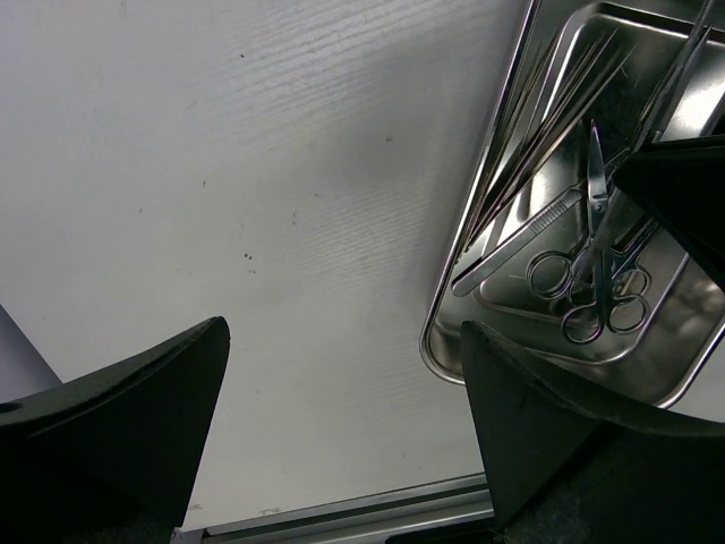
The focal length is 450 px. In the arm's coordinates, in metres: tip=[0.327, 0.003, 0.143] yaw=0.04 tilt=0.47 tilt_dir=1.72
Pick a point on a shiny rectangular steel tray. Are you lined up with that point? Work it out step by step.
Shiny rectangular steel tray: pixel (650, 365)
Spot straight below the gripper: (367, 218)
Offset right in the image ~ 0.179 m
Offset up in the image ~ -0.086 m
Image right, in the arm's axes = (cos(yaw), sin(yaw)) = (cos(0.04), sin(0.04)) = (0.999, 0.040)
Image up, in the arm's axes = (-sin(yaw), cos(yaw)) = (-0.040, 0.999)
Move = offset right * image right + offset up * image up = 0.179 * (0.999, 0.040) + (-0.086) * (-0.040, 0.999) = (0.182, -0.079) m
New position = tip + move = (0.327, 0.003) + (0.182, -0.079) = (0.509, -0.076) m
Length of the move = sqrt(0.182**2 + (-0.079)**2) = 0.198 m
Lined up (within 0.02 m)? 0.198 >= 0.02, so no
